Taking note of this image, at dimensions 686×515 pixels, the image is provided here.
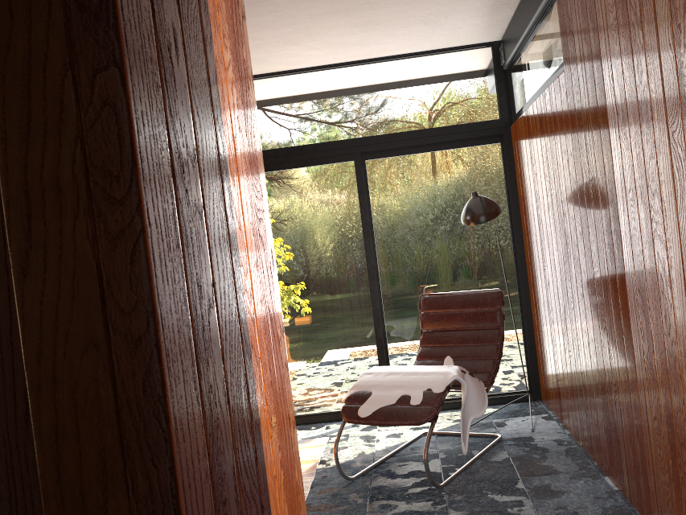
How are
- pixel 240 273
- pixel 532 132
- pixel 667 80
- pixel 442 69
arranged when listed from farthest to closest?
pixel 442 69
pixel 532 132
pixel 667 80
pixel 240 273

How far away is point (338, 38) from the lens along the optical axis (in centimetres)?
453

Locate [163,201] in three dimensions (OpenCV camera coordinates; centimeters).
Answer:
(-21, -6, 82)

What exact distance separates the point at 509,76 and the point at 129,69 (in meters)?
4.58

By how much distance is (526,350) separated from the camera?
5137 mm

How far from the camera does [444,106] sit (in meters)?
5.10

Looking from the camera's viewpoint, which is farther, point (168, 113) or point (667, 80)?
point (667, 80)

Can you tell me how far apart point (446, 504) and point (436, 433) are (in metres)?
1.18

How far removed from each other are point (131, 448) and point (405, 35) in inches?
168

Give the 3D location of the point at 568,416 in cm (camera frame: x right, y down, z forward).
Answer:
(134, 95, 422)

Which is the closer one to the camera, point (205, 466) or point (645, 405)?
point (205, 466)

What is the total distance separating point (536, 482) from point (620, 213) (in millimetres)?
1477

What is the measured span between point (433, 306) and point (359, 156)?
1.24 meters

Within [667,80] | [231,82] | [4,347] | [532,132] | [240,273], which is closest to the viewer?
[240,273]

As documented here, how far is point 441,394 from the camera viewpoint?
3628mm

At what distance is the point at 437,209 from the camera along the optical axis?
17.0 ft

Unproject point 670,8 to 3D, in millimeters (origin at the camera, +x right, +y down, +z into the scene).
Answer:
(952, -724, 2066)

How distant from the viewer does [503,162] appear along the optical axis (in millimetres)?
5117

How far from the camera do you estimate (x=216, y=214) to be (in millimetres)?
1050

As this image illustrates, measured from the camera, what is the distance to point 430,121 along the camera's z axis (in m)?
5.11

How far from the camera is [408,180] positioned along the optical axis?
518 cm

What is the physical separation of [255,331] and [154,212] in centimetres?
47

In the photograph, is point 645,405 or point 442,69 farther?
point 442,69
